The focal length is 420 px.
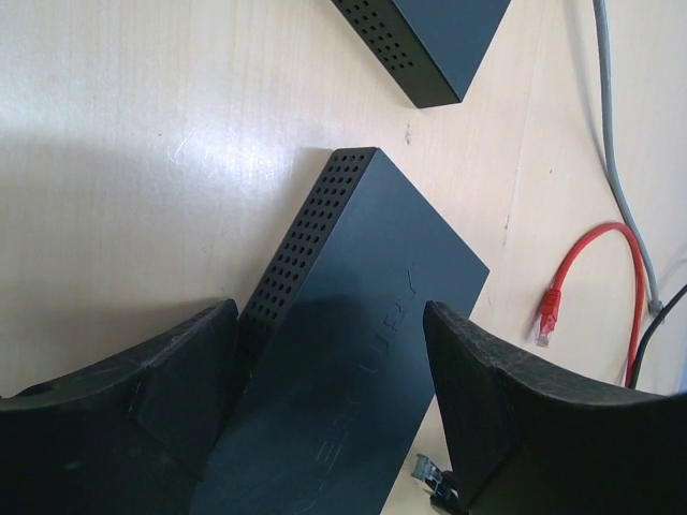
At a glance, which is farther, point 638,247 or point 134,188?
point 638,247

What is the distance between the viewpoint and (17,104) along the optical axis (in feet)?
0.345

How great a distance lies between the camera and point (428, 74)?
169 mm

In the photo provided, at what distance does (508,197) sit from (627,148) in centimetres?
19.1

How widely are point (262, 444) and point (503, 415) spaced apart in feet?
0.287

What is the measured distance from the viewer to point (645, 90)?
0.368 metres

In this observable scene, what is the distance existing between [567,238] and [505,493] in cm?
27.7

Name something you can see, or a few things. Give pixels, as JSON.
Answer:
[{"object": "grey cable", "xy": [612, 162]}, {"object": "red-ended cable", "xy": [554, 311]}]

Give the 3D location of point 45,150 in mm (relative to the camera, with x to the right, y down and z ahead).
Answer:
(-80, -30, 110)

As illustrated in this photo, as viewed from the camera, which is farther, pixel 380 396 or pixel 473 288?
pixel 473 288

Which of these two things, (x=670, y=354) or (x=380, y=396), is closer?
(x=380, y=396)

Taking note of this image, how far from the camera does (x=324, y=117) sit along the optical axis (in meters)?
0.163

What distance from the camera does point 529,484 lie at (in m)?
0.071

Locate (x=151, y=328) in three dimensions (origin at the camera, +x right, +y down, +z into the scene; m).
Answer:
(-0.063, 0.021, 0.135)

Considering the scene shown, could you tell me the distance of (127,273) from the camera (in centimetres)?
12.7

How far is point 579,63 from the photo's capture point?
0.284 meters

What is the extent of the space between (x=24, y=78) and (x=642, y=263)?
19.79 inches

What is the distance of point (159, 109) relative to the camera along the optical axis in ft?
0.412
